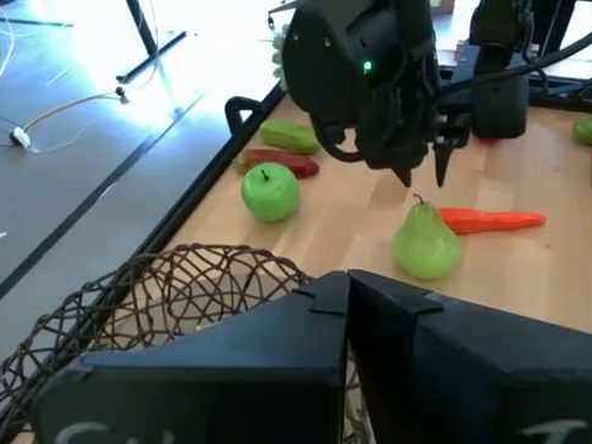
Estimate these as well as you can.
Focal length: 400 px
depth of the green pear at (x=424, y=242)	466 mm
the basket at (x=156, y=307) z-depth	474 mm
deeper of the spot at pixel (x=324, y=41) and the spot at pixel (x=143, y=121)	The spot at pixel (x=143, y=121)
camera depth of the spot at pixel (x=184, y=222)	606 mm
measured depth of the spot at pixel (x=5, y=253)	1864 mm
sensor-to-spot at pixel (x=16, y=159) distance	2416 mm
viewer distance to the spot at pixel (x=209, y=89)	2840 mm
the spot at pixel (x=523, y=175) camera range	612 mm
